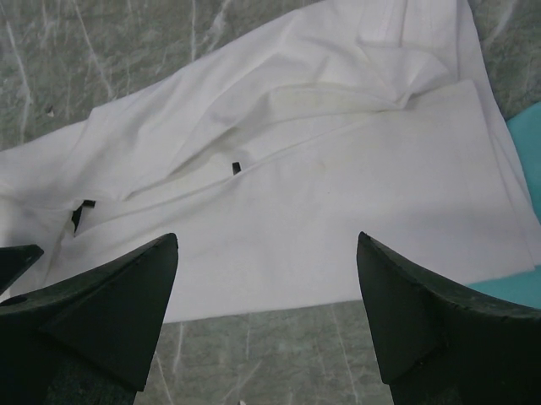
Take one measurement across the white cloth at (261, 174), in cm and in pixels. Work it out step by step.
True span ≈ 24.3 cm
Edges: (241, 38), (281, 308)
Span in pixels = √((281 - 241)² + (308 - 38)²) = 273 px
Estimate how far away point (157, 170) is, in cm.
33.5
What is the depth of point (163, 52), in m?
0.321
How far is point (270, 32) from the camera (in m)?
0.280
